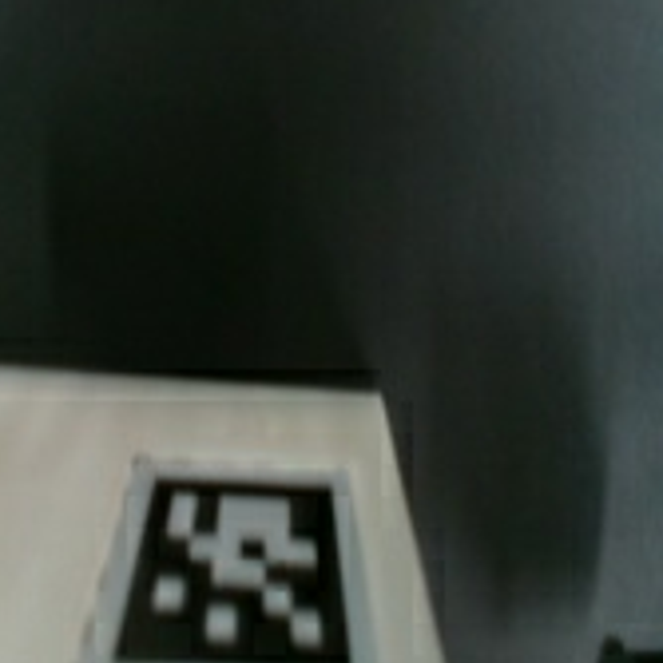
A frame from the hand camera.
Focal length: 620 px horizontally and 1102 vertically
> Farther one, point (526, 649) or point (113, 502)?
point (526, 649)
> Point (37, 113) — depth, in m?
approx. 0.077 meters
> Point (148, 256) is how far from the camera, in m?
approx. 0.080 meters
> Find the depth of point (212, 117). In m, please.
approx. 0.078 meters
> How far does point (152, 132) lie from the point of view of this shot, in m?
approx. 0.078 meters
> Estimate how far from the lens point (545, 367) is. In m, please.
approx. 0.087 meters
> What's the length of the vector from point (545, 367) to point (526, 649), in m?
approx. 0.025 meters
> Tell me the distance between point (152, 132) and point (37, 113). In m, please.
approx. 0.014 meters
